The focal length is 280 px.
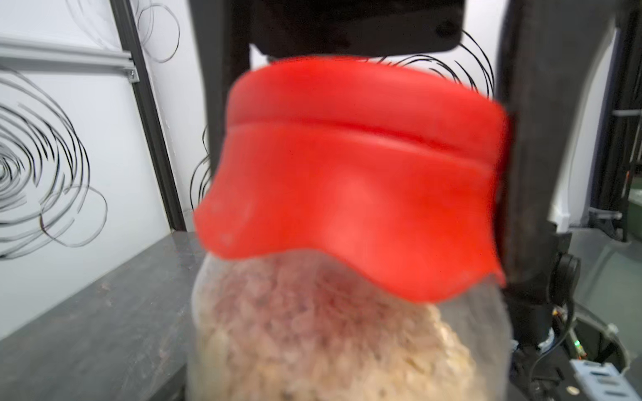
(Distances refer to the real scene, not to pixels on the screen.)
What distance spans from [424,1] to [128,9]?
2.721 feet

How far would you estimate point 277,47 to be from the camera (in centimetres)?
9.7

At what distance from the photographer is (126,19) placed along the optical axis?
65.9cm

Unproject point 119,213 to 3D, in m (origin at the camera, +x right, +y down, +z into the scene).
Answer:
(-0.478, 0.028, 0.689)

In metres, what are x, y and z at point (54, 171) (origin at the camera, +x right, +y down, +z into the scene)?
(-0.521, -0.054, 0.570)

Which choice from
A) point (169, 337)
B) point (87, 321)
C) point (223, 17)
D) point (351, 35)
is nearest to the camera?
point (223, 17)

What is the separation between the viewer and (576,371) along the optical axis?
0.29m

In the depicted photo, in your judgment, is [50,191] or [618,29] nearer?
[618,29]

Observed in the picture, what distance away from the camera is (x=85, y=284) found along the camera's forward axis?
61.6 cm

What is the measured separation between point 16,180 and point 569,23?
2.461ft

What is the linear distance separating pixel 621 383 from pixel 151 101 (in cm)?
96.0

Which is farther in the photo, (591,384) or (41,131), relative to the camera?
(41,131)

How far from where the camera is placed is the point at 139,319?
0.47 m

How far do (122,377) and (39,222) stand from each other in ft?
1.22

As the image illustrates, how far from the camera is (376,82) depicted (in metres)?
0.04

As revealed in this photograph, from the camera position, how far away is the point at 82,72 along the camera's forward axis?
601 millimetres

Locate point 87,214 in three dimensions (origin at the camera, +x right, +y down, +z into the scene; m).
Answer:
(-0.501, 0.026, 0.626)

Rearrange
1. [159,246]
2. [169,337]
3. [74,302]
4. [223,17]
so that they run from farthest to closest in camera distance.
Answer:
[159,246]
[74,302]
[169,337]
[223,17]

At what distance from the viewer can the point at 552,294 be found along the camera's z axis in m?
0.28

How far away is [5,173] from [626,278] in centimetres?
102.8

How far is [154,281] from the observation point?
0.57 m

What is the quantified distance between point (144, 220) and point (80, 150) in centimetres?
20.9

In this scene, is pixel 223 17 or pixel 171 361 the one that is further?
pixel 171 361
